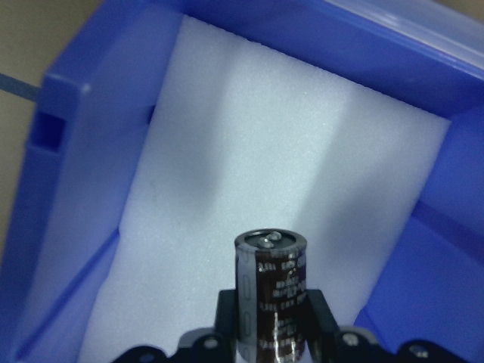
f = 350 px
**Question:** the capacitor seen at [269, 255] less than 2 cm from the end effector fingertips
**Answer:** Nope.

